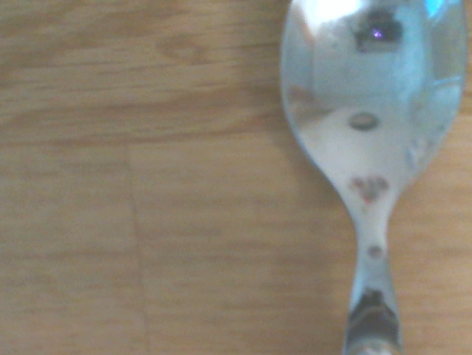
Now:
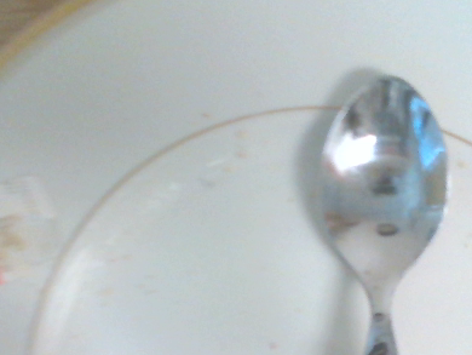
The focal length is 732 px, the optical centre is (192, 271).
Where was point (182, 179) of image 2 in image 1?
out of view
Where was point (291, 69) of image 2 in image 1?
out of view
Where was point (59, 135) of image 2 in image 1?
out of view
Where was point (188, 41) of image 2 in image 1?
out of view
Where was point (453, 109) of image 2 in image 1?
out of view
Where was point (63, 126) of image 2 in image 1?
out of view
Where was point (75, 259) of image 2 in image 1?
out of view
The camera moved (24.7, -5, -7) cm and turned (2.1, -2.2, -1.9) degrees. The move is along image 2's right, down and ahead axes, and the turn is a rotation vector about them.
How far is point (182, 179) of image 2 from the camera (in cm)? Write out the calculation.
Match in image 1: out of view, so can't triangulate
Estimated depth ≈ 22.0 cm
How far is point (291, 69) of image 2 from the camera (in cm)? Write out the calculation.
Match in image 1: out of view, so can't triangulate
Estimated depth ≈ 21.9 cm
